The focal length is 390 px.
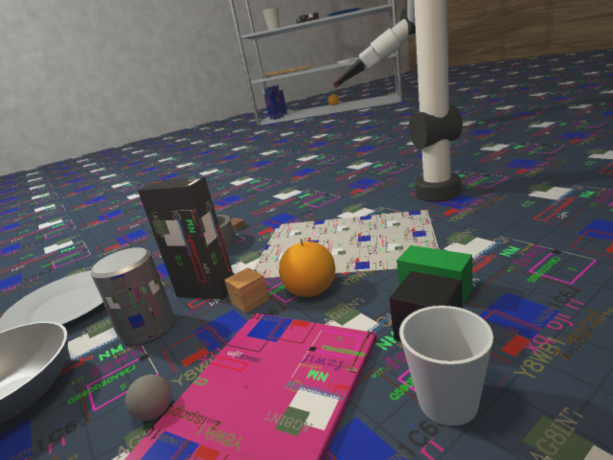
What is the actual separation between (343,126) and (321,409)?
4.919 feet

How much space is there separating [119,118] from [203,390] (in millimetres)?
2558

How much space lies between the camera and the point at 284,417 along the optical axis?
355 millimetres

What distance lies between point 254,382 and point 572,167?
0.783 meters

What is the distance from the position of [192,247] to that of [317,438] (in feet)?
1.043

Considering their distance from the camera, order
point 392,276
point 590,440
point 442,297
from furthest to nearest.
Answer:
point 392,276, point 442,297, point 590,440

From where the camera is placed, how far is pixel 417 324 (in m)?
0.350

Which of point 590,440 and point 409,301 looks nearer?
point 590,440

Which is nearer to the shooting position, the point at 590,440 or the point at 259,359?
the point at 590,440

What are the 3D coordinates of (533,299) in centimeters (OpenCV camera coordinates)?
(26.5, 8.1, 45.5)

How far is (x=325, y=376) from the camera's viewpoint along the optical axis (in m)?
0.391

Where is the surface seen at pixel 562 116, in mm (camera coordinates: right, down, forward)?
(788, -349, 1201)

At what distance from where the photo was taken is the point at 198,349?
1.581ft

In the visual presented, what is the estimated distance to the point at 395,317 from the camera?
42.0 centimetres

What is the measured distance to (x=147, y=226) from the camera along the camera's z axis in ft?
3.113

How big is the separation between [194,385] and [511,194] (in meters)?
0.646

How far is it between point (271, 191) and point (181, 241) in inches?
19.68

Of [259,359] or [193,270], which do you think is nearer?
[259,359]

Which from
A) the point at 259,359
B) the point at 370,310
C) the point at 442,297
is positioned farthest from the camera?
the point at 370,310

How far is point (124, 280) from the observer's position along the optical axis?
0.473 m

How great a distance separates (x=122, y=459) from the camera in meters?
0.356

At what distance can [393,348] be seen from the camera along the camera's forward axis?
0.424 meters

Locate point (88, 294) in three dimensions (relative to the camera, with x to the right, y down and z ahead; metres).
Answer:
(-0.370, 0.110, 0.663)
